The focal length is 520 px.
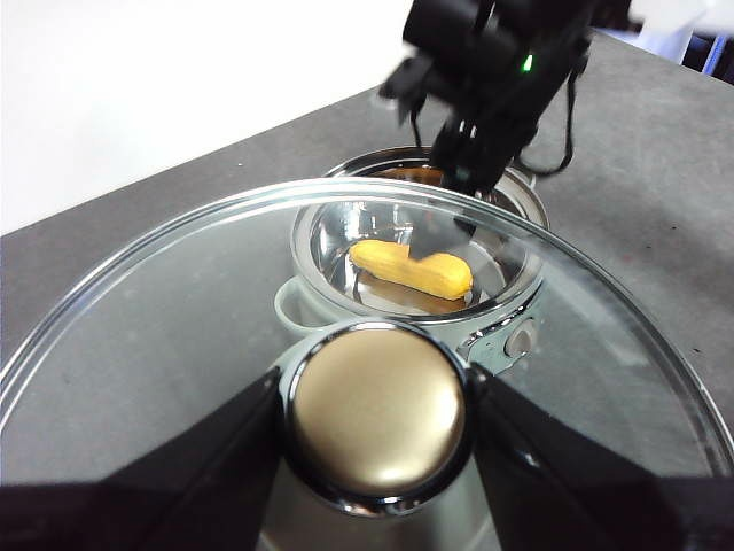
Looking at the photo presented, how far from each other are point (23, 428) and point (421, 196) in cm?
17.8

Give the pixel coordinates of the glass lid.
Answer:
(172, 311)

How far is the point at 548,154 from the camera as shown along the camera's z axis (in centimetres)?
76.8

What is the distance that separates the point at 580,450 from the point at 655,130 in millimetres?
840

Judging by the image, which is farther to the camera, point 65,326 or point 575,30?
point 575,30

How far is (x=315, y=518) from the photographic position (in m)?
0.119

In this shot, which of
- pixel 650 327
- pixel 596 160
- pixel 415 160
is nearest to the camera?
pixel 650 327

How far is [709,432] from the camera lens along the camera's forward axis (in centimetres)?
16.4

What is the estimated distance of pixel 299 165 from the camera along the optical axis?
77.6 centimetres

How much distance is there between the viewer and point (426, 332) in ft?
0.383

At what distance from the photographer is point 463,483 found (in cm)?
13.0

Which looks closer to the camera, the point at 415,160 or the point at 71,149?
the point at 415,160

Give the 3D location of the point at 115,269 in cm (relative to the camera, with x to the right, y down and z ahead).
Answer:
(-9.5, -0.3, 19.2)

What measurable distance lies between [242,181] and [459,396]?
2.306 feet

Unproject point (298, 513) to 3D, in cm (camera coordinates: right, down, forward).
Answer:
(-1.8, 5.4, 12.0)

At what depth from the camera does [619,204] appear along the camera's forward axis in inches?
26.99

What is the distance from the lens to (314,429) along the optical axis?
0.102 metres

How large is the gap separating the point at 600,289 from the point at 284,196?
0.132 m
